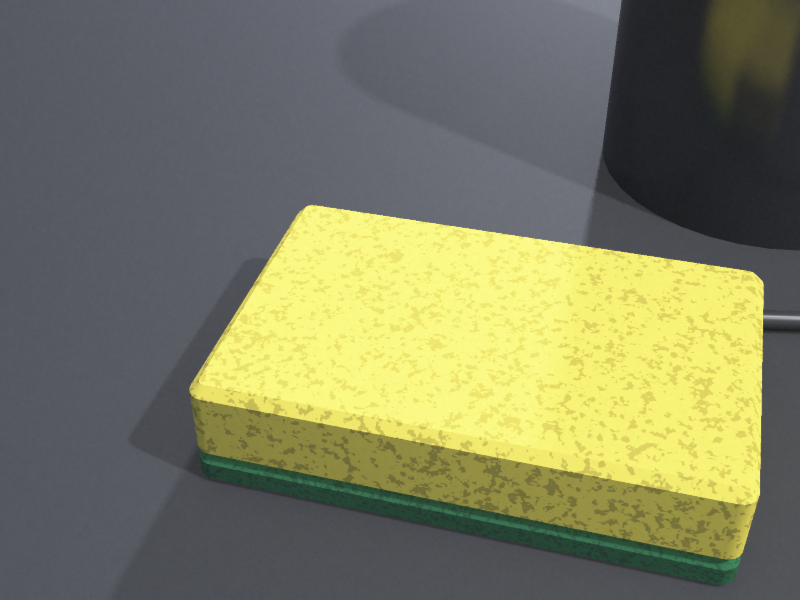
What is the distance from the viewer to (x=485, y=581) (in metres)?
0.20

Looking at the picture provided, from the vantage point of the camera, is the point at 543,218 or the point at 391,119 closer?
the point at 543,218

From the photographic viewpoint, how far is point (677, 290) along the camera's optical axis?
22.8 centimetres

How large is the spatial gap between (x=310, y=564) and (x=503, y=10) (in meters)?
0.26

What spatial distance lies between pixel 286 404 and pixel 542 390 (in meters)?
0.05

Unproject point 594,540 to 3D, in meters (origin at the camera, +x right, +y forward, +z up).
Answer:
(0.035, 0.200, -0.044)

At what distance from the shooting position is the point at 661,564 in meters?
0.20

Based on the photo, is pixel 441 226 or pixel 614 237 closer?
pixel 441 226

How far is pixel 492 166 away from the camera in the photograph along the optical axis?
1.031 feet

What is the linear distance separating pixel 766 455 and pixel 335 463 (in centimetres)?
8.9

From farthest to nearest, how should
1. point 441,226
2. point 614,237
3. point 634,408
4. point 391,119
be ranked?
point 391,119
point 614,237
point 441,226
point 634,408

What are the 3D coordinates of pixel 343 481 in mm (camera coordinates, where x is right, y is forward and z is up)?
(-11, 211, -35)

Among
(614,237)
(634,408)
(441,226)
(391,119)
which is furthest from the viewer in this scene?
(391,119)

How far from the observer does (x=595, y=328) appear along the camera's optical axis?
218mm

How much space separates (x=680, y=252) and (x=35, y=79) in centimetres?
21.2

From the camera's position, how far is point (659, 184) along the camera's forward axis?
0.29m

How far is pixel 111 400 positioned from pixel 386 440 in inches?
2.80

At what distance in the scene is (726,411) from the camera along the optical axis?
0.655 ft

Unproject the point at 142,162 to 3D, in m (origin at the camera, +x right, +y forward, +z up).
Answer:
(-0.074, 0.316, 0.039)

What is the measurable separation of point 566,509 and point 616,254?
0.214 feet

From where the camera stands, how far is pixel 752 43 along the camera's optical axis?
9.97 inches

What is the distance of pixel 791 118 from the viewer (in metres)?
0.26
